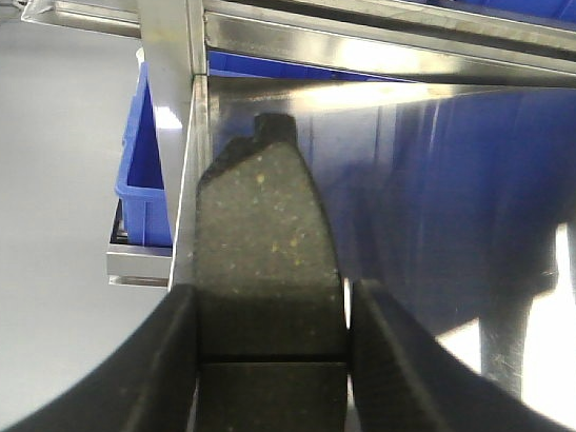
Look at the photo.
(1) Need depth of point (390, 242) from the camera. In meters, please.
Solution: 0.436
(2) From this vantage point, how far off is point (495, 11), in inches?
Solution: 23.7
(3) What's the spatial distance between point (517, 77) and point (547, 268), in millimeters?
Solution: 274
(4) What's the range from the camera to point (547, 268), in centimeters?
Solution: 43.4
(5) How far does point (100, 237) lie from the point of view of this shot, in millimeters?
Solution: 1358
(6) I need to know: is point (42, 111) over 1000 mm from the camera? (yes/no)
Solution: Yes
